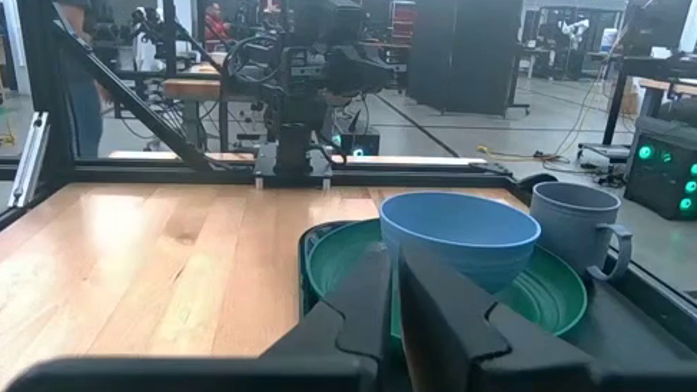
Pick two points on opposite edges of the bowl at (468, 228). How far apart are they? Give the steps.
Physical span ~ 14.3 cm
Edge pixels: (381, 206), (528, 259)
Span in pixels = sqrt((528 - 381)**2 + (259 - 206)**2) = 156 px
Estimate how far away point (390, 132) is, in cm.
424.7
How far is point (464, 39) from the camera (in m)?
4.939
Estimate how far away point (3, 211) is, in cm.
58.5
